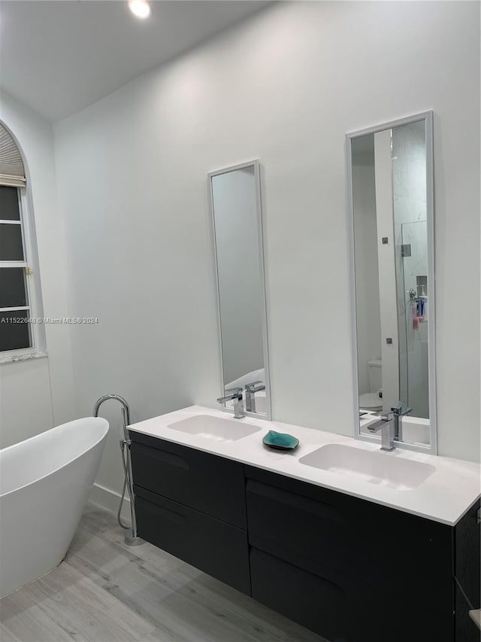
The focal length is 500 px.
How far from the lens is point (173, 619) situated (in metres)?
2.29

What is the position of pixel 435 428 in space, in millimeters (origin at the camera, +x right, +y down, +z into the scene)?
(709, 391, 1812)

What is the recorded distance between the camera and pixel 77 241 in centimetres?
348

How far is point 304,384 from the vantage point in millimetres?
2229

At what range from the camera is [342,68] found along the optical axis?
195 centimetres

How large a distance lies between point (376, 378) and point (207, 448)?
74 cm

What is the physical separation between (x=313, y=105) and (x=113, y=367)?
208cm

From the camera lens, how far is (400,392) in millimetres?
1906

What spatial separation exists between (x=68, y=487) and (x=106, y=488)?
92cm

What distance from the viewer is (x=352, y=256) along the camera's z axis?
1.98 m

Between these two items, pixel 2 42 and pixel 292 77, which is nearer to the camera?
pixel 292 77

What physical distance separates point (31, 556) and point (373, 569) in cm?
192

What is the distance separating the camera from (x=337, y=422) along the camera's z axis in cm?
212

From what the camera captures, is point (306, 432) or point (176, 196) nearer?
point (306, 432)

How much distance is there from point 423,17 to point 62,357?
9.91ft

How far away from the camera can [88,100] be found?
315 centimetres

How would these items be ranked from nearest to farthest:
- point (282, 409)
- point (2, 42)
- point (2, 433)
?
point (282, 409), point (2, 42), point (2, 433)

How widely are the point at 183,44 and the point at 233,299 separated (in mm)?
1309

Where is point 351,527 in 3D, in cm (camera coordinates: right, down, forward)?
(35, 65, 158)

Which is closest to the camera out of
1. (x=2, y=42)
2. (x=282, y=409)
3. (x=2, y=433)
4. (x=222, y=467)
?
(x=222, y=467)

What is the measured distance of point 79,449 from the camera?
10.3 ft

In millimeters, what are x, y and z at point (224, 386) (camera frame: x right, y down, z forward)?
(-84, 341, 2600)

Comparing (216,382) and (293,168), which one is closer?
(293,168)
